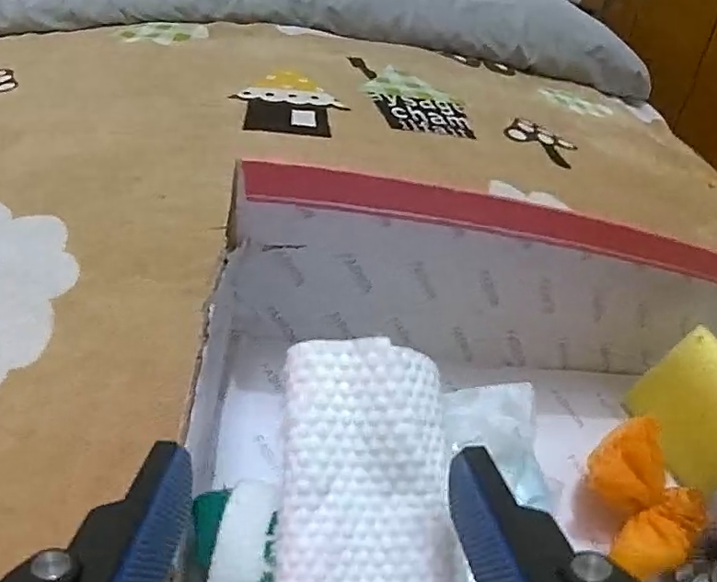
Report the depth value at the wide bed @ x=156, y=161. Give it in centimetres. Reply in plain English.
The camera is separated from the wide bed @ x=156, y=161 by 37.5 cm.
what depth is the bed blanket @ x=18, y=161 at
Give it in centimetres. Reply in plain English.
Judging by eye, the bed blanket @ x=18, y=161 is 34.6 cm from the camera.
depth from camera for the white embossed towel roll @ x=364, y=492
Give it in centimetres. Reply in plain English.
The scene depth at the white embossed towel roll @ x=364, y=492 is 13.7 cm.
